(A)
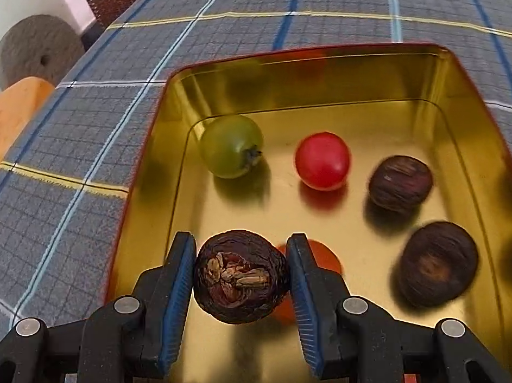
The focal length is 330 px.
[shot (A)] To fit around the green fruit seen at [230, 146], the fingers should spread 3.4 cm.
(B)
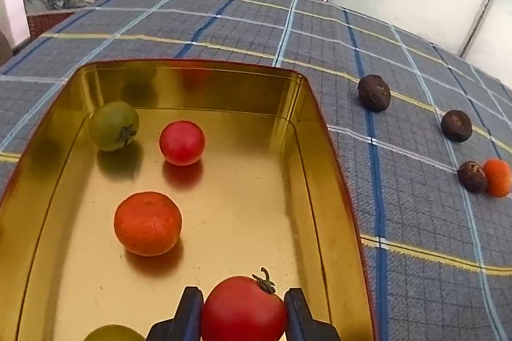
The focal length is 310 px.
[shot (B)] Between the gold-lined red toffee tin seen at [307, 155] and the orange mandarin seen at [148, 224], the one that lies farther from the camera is the gold-lined red toffee tin.
